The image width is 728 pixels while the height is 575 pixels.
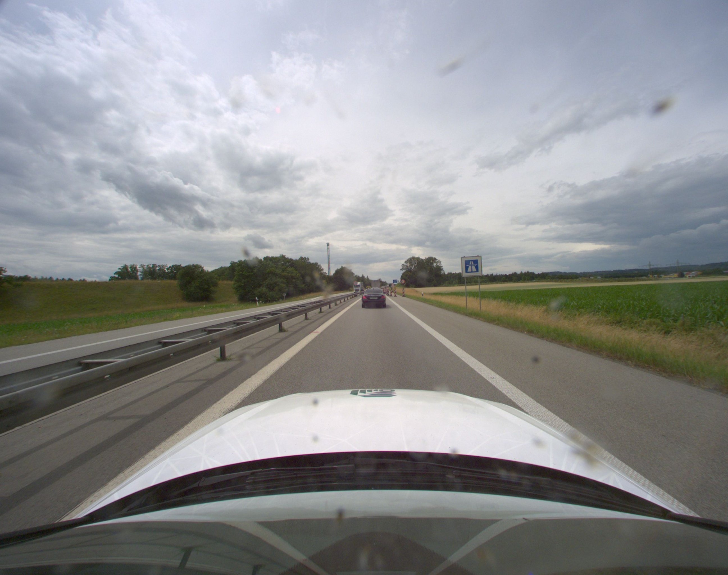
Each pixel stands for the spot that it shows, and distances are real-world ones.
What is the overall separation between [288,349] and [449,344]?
13.1 feet

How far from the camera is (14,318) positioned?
2358 inches

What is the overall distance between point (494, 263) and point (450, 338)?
1092cm

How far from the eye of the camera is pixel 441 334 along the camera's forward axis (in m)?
8.34

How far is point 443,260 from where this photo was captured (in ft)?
59.0

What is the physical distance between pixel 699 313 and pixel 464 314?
12.7 metres

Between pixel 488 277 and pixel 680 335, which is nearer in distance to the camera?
pixel 680 335

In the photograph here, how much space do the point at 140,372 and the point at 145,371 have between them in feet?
0.27

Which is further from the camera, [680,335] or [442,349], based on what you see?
[680,335]

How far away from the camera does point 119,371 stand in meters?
3.43

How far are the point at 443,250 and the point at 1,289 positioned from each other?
102793mm

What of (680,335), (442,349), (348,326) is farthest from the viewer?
(680,335)

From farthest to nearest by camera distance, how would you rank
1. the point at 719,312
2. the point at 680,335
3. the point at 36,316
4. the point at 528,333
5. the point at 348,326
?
the point at 36,316 > the point at 719,312 > the point at 680,335 > the point at 348,326 > the point at 528,333

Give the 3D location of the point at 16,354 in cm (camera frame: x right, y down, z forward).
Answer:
(-975, 188, 753)

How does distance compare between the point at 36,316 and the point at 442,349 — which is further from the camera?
the point at 36,316

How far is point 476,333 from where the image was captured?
8.57 m

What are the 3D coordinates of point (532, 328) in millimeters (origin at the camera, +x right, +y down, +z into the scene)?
(5138, 1309, 8570)

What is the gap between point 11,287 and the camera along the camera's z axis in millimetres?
68032

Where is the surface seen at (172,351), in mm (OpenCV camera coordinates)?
(-2953, 971, 4096)

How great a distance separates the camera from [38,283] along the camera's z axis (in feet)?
236

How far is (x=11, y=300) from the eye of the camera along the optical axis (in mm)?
64558

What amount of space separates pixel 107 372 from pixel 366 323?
343 inches

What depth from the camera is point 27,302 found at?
65.6 meters
